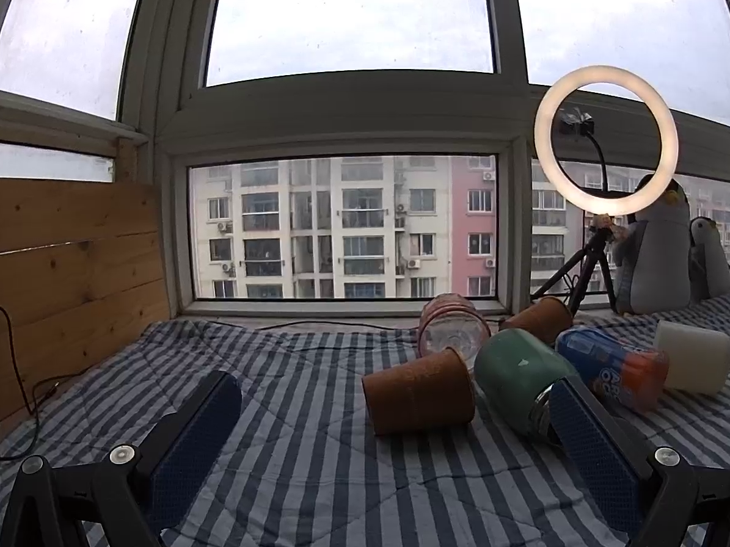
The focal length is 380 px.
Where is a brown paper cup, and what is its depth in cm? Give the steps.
Location: (423, 394)
Opposite edges: (368, 411), (470, 381)
Size in the image = sqrt((470 - 368)^2 + (411 - 381)^2) = 106 px
Physical size: about 8.6 cm
Distance from the camera = focal length * physical size / size in the image = 380 * 8.6 / 106 = 30.8 cm
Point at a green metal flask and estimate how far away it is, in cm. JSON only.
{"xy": [517, 369], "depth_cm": 30.0}
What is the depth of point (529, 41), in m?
0.662
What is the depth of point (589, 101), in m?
0.613
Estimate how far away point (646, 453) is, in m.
0.063
